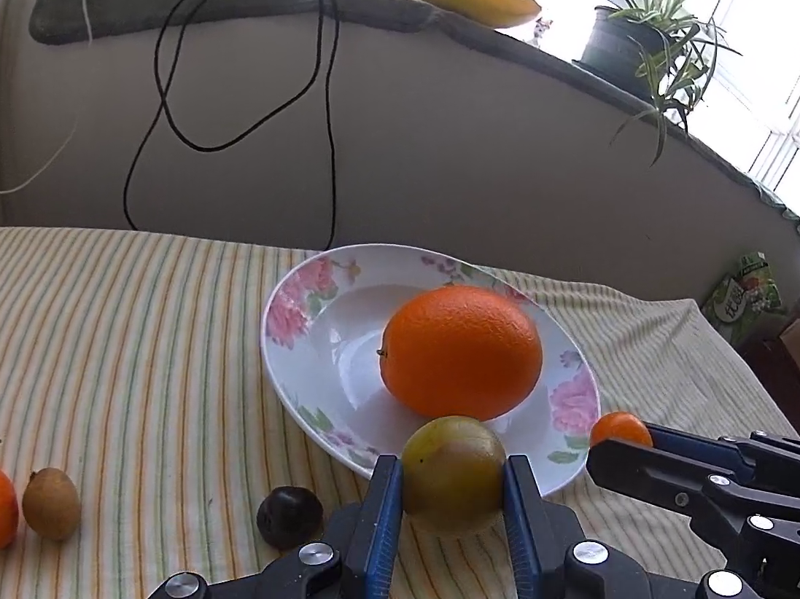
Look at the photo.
Using pixel coordinates with the origin at the top-left corner, does the potted plant have a larger x value than the yellow-green round fruit at (453, 481)?

Yes.

Which of the yellow-green round fruit at (453, 481) or the potted plant does not have the other one to its right, from the camera's view?

The potted plant.

If both were the same real size, which would look bigger in the photo: the potted plant or the small mandarin at (619, 430)?

The small mandarin.

Imagine walking toward the camera from a point far beyond both objects along its line of sight. Which would you reach first, the potted plant or the yellow-green round fruit at (453, 481)?

The potted plant.

Which thirds line would the small mandarin at (619, 430) have to cross the centre of the frame to reach: right or left?

Left.

